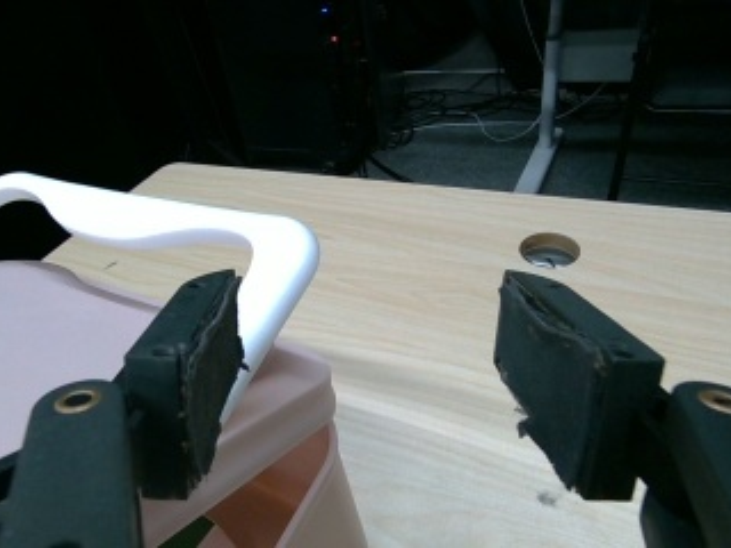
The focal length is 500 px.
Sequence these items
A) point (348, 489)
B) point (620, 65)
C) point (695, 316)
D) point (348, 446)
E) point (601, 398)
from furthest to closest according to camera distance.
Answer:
1. point (620, 65)
2. point (695, 316)
3. point (348, 446)
4. point (348, 489)
5. point (601, 398)

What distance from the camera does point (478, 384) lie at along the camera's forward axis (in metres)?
0.356

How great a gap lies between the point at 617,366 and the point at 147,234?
0.183 metres

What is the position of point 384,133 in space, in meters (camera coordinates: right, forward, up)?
(0.068, 1.850, 0.521)

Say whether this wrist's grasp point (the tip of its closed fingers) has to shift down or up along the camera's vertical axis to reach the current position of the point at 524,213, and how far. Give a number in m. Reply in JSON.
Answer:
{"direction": "up", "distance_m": 0.065}

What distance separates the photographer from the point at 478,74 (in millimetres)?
2138

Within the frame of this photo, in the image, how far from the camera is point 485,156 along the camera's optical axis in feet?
5.848

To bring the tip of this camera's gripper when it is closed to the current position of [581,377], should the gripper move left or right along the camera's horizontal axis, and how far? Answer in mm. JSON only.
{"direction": "right", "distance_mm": 32}

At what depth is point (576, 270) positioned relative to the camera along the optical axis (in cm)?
42.6

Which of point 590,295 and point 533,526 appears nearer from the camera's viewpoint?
point 533,526

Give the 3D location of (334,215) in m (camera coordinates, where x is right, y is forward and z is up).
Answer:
(-0.035, 0.545, 0.064)

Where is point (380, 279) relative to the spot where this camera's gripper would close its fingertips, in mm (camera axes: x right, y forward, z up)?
(13, 342, 1)

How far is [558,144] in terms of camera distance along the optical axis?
1.737 m

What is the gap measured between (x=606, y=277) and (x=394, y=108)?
1.666 m

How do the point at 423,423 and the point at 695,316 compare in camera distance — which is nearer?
the point at 423,423

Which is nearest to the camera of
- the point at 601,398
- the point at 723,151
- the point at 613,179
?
the point at 601,398

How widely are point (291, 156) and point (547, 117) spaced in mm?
870

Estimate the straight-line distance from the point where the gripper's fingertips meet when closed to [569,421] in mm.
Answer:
49

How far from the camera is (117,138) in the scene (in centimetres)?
133.6

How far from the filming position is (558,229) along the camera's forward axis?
0.469 meters

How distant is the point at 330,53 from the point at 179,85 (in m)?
0.483

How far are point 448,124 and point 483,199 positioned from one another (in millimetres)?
1583

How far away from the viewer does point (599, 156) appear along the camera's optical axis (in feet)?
5.482

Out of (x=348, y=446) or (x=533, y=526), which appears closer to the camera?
(x=533, y=526)

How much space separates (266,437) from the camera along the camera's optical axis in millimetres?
151

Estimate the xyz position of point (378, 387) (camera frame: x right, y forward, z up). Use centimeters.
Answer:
(0.8, 36.7, -8.3)

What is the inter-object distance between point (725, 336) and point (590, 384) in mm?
356
